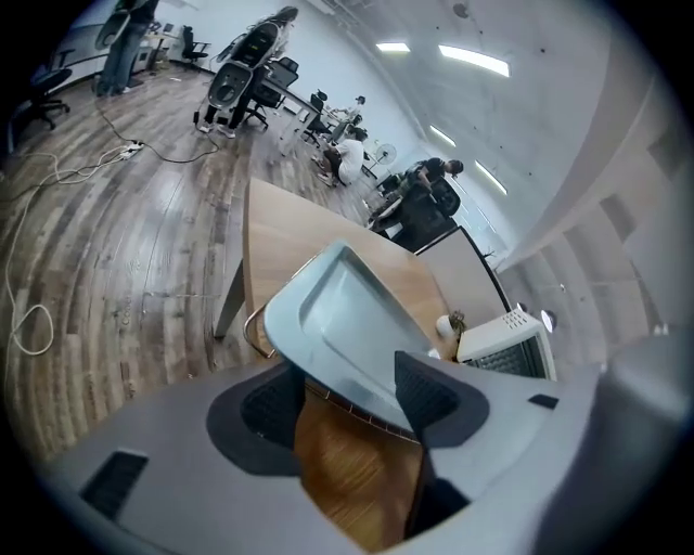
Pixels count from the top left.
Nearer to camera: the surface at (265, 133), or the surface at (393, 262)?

The surface at (393, 262)

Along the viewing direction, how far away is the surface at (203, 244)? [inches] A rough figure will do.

31 inches

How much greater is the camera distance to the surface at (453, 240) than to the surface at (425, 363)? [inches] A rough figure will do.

25 inches

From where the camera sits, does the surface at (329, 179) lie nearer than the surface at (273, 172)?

No

